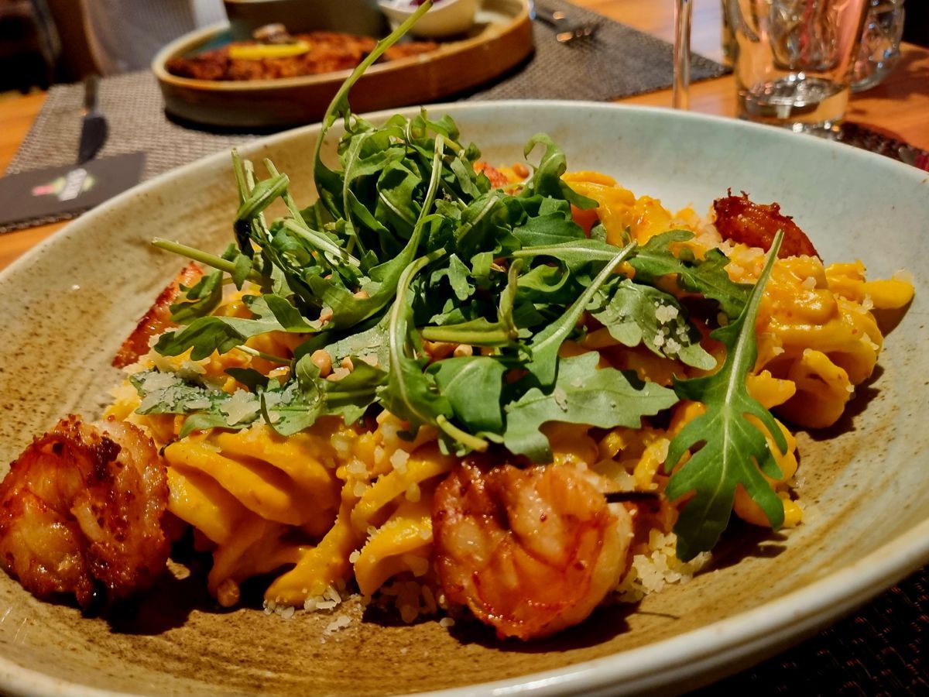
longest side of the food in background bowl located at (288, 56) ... 15.7 cm.
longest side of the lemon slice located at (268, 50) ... 4.7 cm.
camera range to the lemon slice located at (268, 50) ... 65.9 cm.
